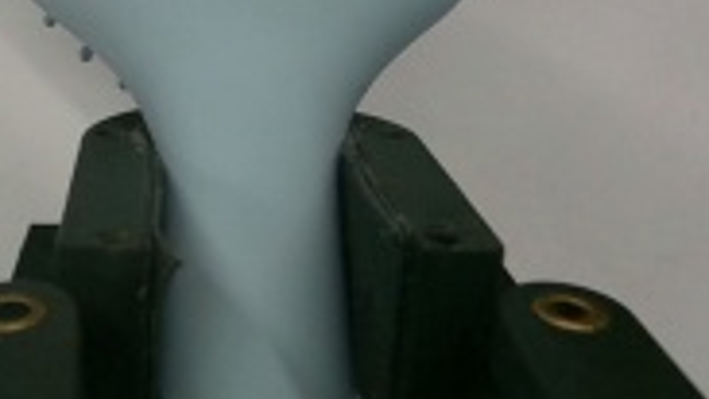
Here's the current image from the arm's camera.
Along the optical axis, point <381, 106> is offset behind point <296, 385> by 7.2 inches.
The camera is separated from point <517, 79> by 11.0 inches.
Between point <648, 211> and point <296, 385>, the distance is 7.6 inches.
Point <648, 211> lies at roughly 10.1 inches from the camera.
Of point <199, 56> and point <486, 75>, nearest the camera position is point <199, 56>.
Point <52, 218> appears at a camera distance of 8.9 inches.
